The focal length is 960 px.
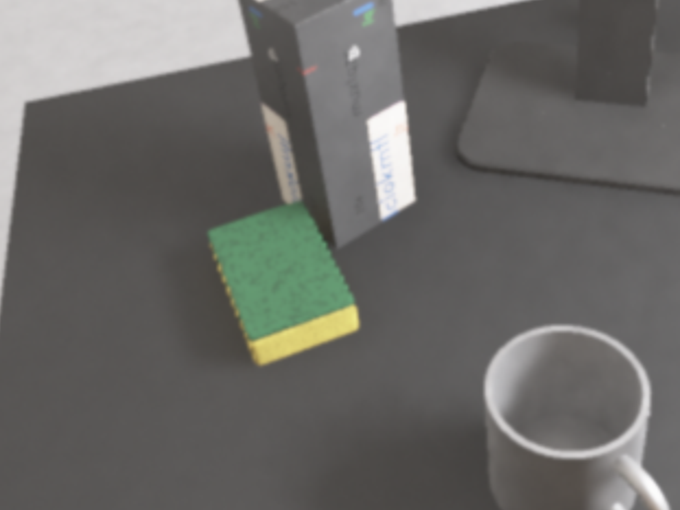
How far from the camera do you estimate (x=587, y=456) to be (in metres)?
0.46

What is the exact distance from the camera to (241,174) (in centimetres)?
77.1

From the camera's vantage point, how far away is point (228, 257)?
663 mm

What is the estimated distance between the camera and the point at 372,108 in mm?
639

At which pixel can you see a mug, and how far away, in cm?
(571, 414), 56.5 cm

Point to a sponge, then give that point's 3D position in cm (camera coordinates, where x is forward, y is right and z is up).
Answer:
(283, 281), at (64.0, -3.8, -1.7)

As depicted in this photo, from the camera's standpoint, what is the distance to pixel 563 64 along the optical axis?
2.631 feet

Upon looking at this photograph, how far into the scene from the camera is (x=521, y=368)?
529 millimetres

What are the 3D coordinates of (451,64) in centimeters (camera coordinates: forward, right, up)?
(84.0, 9.8, 16.8)

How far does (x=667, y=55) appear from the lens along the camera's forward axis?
2.597 ft

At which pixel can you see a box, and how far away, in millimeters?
[331, 88], 607 millimeters

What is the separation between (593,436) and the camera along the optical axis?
55.4 cm
